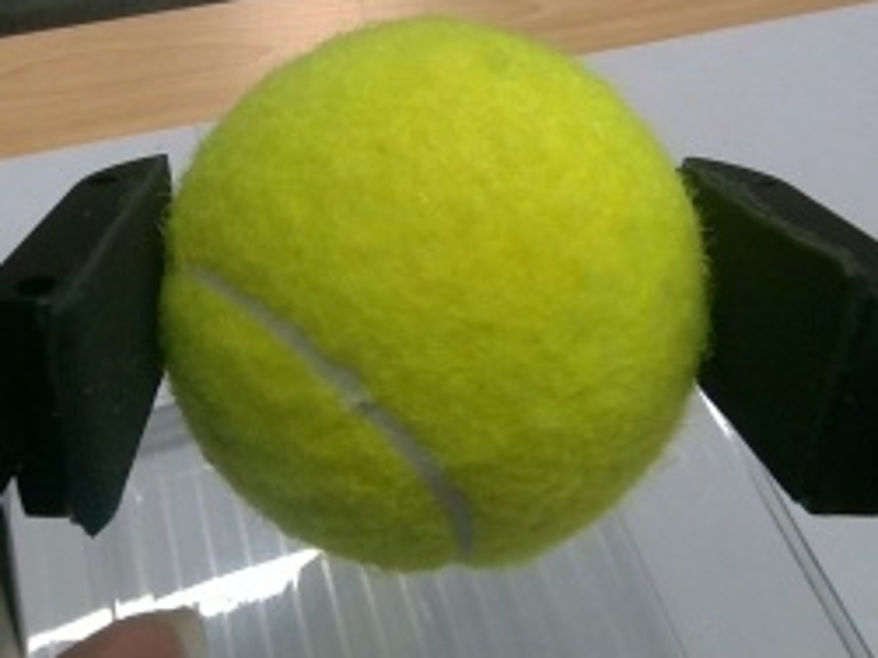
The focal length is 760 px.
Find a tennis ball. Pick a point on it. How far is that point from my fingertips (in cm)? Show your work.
Where the fingertips would meet: at (407, 243), depth ≈ 10.8 cm
Tennis ball: at (432, 281), depth ≈ 7.9 cm
Forward = object depth - fingertip depth = 7.9 - 10.8 = -2.9 cm
Right of the fingertips ≈ 0.1 cm
Down from the fingertips ≈ 0.5 cm
Total distance = √(forward² + right² + down²) = √((-2.9)² + 0.1² + 0.5²) = 2.9 cm
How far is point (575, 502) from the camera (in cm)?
8.8
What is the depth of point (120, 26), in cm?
37.7
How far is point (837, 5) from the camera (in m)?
0.414
